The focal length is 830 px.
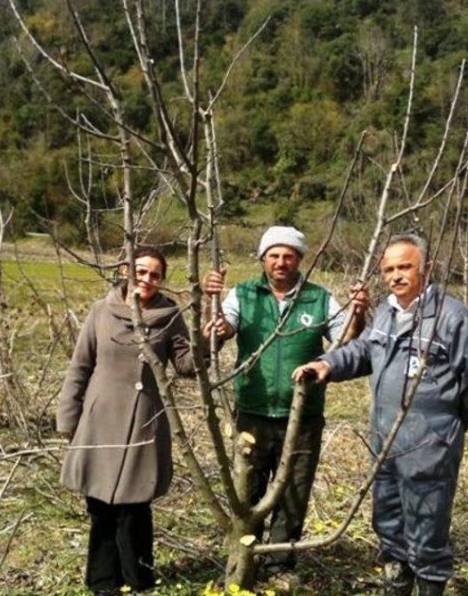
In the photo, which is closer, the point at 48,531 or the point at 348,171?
the point at 348,171

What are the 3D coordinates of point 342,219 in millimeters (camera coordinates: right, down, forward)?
(1798, -1290, 13781)

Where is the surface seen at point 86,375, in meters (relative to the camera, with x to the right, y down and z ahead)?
(-0.62, 0.33, 3.52)

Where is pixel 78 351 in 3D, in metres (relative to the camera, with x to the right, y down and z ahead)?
(-0.65, 0.22, 3.48)

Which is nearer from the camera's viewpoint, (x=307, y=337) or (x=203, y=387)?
(x=203, y=387)

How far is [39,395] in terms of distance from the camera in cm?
624

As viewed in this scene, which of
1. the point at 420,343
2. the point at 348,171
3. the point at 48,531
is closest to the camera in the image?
the point at 348,171

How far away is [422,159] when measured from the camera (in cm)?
1691

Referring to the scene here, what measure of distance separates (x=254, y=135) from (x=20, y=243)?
14.8 m

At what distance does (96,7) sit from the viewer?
46.1 m

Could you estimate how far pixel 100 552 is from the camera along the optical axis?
138 inches

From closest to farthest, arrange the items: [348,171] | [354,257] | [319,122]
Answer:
[348,171]
[354,257]
[319,122]

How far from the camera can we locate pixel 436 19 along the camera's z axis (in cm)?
4650

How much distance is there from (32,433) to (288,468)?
314 centimetres

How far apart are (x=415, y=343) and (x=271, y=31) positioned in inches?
1896

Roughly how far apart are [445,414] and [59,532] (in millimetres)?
2299

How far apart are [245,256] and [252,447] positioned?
17163 mm

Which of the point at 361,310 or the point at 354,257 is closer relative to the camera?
the point at 361,310

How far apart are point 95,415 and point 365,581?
144 centimetres

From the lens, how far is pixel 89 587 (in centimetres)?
354

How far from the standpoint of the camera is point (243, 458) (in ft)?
10.8

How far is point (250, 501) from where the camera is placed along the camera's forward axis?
131 inches

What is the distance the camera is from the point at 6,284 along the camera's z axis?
13067mm
